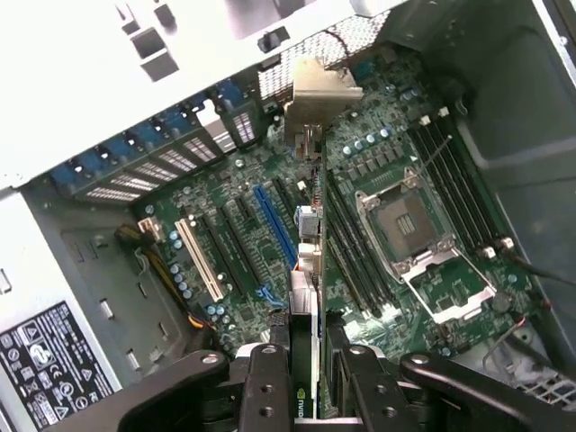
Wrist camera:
1. Estimate the real-world distance between the point at (526, 321) and the point at (527, 413).
35.9 cm
2. Does the camera see the point at (198, 389) from a shorter distance than the point at (137, 94)? True or false?
True
3. I'm wondering how far the point at (58, 315) is from the point at (137, 94).
13.6 cm
4. Hey, which is nearer the camera, the point at (527, 413) or the point at (58, 315)?
The point at (527, 413)
5. Of the point at (237, 55) and the point at (329, 242), which has the smaller depth?
The point at (237, 55)
6. Need depth of the point at (526, 321) from the camera.
36.8 cm
